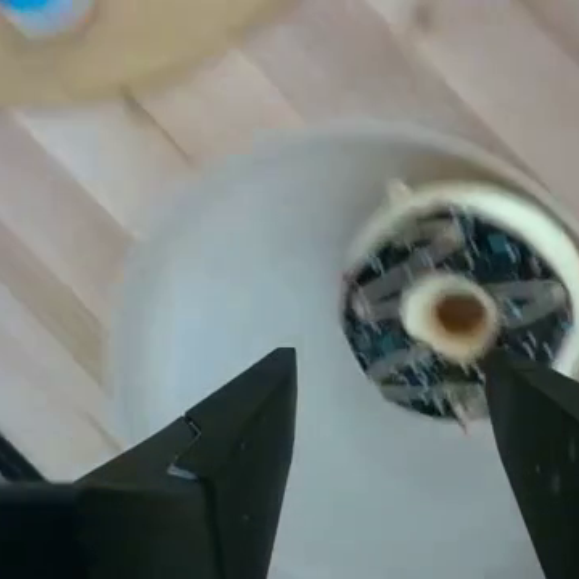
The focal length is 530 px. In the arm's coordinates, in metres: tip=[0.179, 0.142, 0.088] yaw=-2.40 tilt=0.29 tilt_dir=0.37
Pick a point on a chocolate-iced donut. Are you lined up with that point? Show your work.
Chocolate-iced donut: pixel (460, 314)
Where the gripper would land: (438, 300)
Gap right in the picture ~ 0.007 m
Gap up in the picture ~ -0.005 m
Picture right, in the arm's axes = (cos(yaw), sin(yaw)) = (cos(-2.40), sin(-2.40)) = (-0.737, -0.675)
Picture up, in the arm's axes = (-sin(yaw), cos(yaw)) = (0.675, -0.737)
Move = gap right * picture right + gap up * picture up = 0.007 * (-0.737, -0.675) + (-0.005) * (0.675, -0.737) = (-0.009, -0.001) m
Target = tip + move = (0.179, 0.142) + (-0.009, -0.001) = (0.170, 0.141) m
Length of the move = sqrt((-0.009)**2 + (-0.001)**2) = 0.009 m
Lined up (within 0.02 m)? 0.009 < 0.02, so yes
